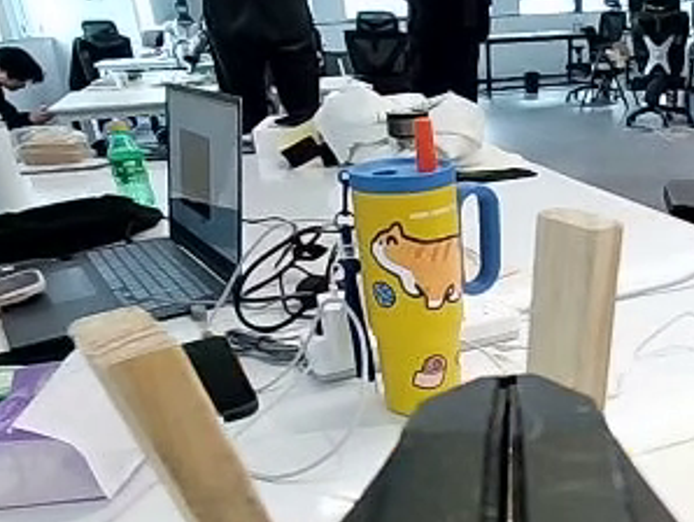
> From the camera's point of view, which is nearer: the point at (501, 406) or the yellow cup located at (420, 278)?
the point at (501, 406)
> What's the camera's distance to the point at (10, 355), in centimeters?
around 82.8 cm
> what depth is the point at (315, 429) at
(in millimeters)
around 601 mm
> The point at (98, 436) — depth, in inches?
around 21.7 in
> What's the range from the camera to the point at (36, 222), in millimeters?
around 1192 mm
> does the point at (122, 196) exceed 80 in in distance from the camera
no
